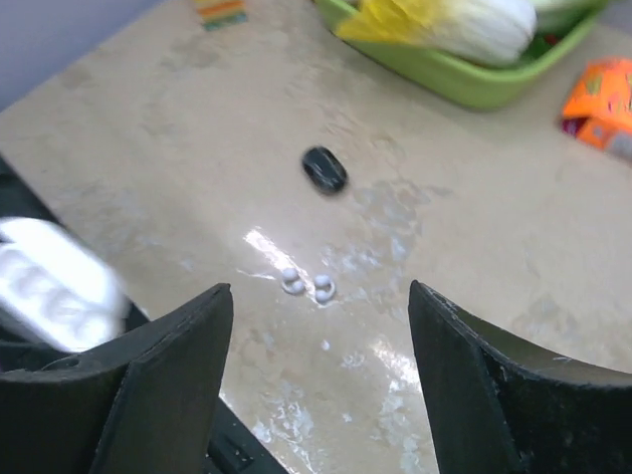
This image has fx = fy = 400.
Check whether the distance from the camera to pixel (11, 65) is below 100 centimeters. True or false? true
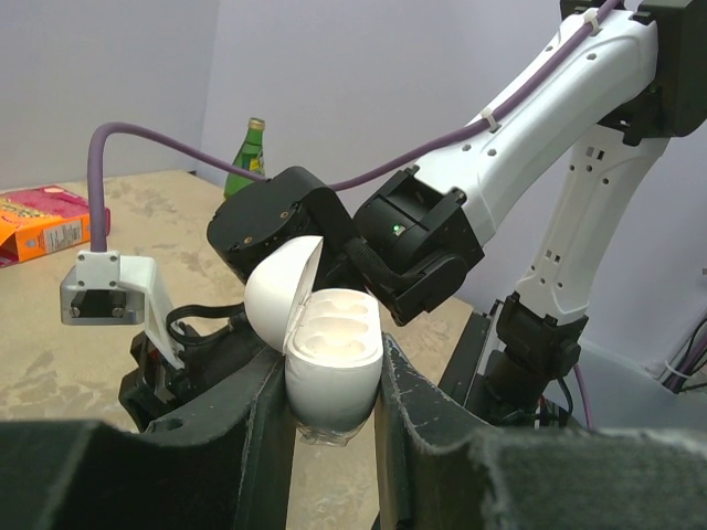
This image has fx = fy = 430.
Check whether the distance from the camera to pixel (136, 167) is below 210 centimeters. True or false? true
